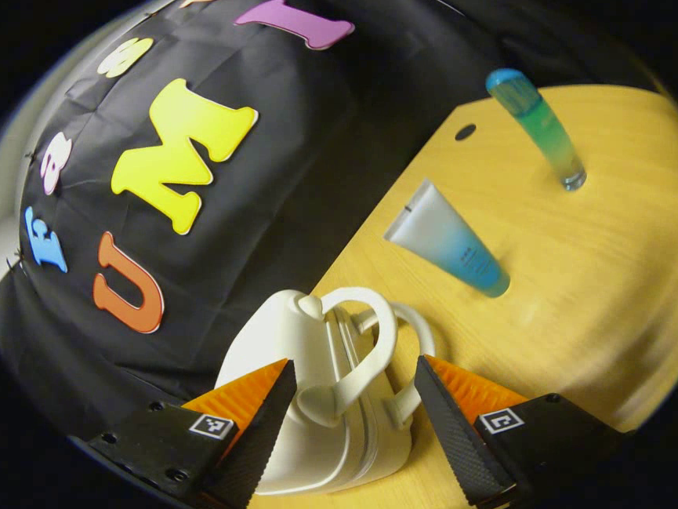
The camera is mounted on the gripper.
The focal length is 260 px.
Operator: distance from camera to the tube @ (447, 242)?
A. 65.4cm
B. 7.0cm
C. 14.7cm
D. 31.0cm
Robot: C
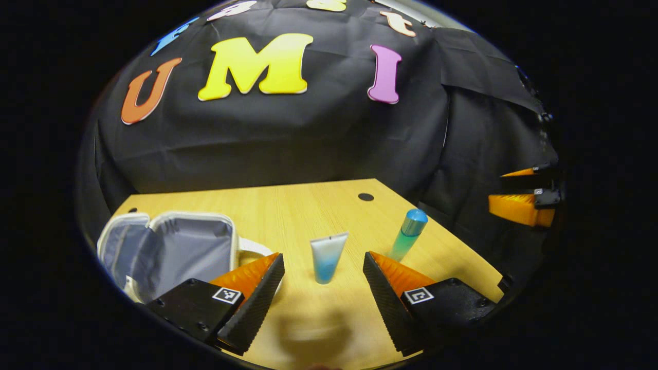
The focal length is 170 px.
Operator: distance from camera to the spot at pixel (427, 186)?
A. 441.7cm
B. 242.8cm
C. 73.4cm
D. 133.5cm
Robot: C
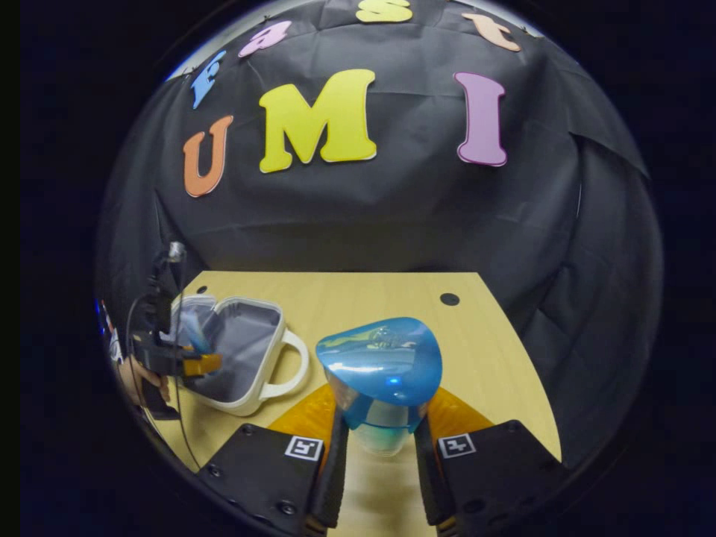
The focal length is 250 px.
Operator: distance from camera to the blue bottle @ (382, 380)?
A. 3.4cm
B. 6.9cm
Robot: B
